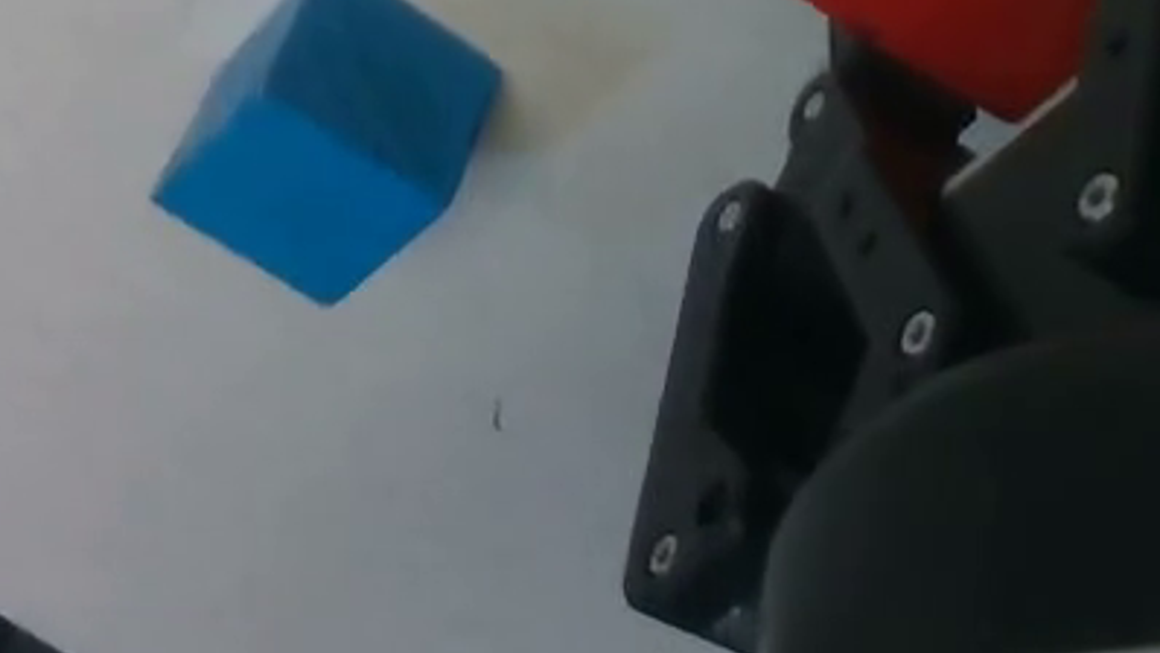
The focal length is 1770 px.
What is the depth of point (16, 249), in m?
0.487
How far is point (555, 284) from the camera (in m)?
0.475
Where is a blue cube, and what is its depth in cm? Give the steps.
Position in the image: (327, 147)
Endpoints: (252, 260), (419, 10)
Size in the image = √((419 − 252)² + (260 − 10)²) = 301 px
Real size ≈ 6.8 cm
Distance from the camera = focal length × real size / size in the image = 1770 × 6.8 / 301 = 40.0 cm
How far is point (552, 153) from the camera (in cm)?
44.4
